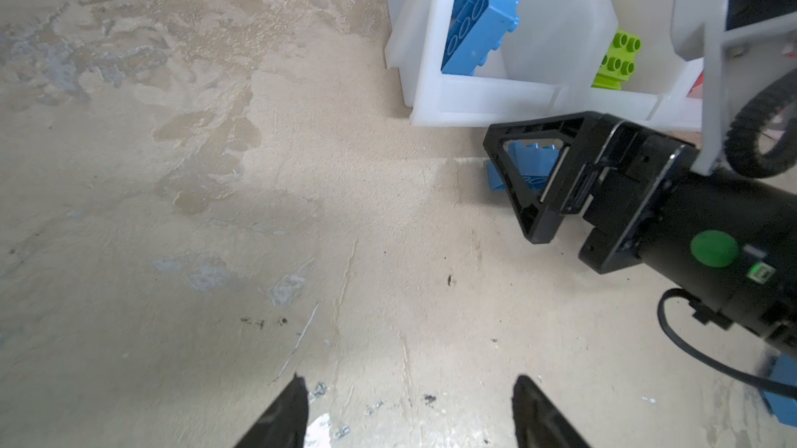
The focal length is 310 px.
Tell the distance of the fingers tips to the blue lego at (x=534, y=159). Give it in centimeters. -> 16.7 cm
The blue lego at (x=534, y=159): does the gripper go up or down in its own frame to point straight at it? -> up
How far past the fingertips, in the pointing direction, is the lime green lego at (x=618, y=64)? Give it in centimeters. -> 20.3 cm
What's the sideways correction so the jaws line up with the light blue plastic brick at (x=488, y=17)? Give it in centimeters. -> right by 4.8 cm
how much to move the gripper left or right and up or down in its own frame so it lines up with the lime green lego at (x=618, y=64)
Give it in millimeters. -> right by 167 mm; up by 74 mm
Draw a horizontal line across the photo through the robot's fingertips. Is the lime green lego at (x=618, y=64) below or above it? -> above
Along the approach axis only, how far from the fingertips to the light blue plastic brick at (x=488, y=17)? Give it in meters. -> 0.146 m
